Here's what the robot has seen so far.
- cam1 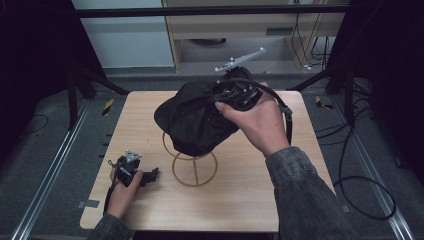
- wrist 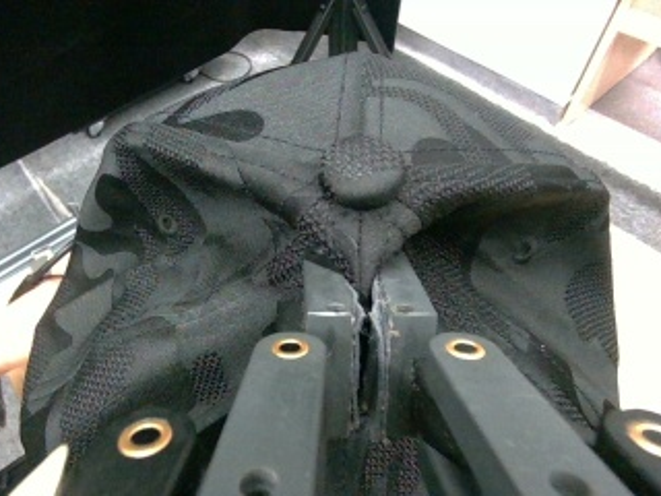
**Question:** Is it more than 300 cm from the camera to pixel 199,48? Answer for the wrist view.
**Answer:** no

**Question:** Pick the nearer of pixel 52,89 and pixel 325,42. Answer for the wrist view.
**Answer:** pixel 52,89

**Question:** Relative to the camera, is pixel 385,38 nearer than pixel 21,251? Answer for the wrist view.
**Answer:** no

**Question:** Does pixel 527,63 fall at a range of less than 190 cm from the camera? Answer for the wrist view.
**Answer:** yes

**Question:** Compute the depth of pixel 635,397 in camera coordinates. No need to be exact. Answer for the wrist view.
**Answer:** 42 cm

